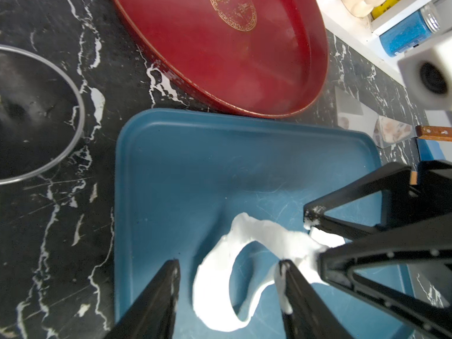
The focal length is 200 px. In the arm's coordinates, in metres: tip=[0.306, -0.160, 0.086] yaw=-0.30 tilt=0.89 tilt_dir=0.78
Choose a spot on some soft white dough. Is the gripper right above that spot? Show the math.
Soft white dough: pixel (216, 272)
Spot straight below the gripper: (183, 250)
Gap right in the image ≈ 0.027 m
Gap up in the image ≈ -0.017 m
Image right, in the arm's axes = (cos(yaw), sin(yaw)) = (cos(-0.30), sin(-0.30)) = (0.955, -0.296)
Image up, in the arm's axes = (-sin(yaw), cos(yaw)) = (0.296, 0.955)
Move = gap right × image right + gap up × image up = 0.027 × (0.955, -0.296) + (-0.017) × (0.296, 0.955) = (0.021, -0.024) m
New position = tip + move = (0.306, -0.160) + (0.021, -0.024) = (0.327, -0.184) m
Length of the move = √(0.021² + (-0.024)²) = 0.032 m
Lined up (within 0.02 m)? 0.032 ≥ 0.02, so no
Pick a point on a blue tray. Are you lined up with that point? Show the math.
Blue tray: pixel (202, 168)
Spot straight below the gripper: (183, 250)
Gap right in the image ≈ 0.013 m
Gap up in the image ≈ 0.065 m
Image right, in the arm's axes = (cos(yaw), sin(yaw)) = (cos(-0.30), sin(-0.30)) = (0.955, -0.296)
Image up, in the arm's axes = (-sin(yaw), cos(yaw)) = (0.296, 0.955)
Move = gap right × image right + gap up × image up = 0.013 × (0.955, -0.296) + 0.065 × (0.296, 0.955) = (0.032, 0.058) m
New position = tip + move = (0.306, -0.160) + (0.032, 0.058) = (0.338, -0.102) m
Length of the move = √(0.032² + 0.058²) = 0.066 m
Lined up (within 0.02 m)? 0.066 ≥ 0.02, so no
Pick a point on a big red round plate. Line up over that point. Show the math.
Big red round plate: pixel (237, 41)
Spot straight below the gripper: (183, 250)
Gap right in the image ≈ 0.052 m
Gap up in the image ≈ 0.216 m
Image right, in the arm's axes = (cos(yaw), sin(yaw)) = (cos(-0.30), sin(-0.30)) = (0.955, -0.296)
Image up, in the arm's axes = (-sin(yaw), cos(yaw)) = (0.296, 0.955)
Move = gap right × image right + gap up × image up = 0.052 × (0.955, -0.296) + 0.216 × (0.296, 0.955) = (0.114, 0.191) m
New position = tip + move = (0.306, -0.160) + (0.114, 0.191) = (0.420, 0.031) m
Length of the move = √(0.114² + 0.191²) = 0.222 m
Lined up before the move (within 0.02 m)? 0.222 ≥ 0.02, so no
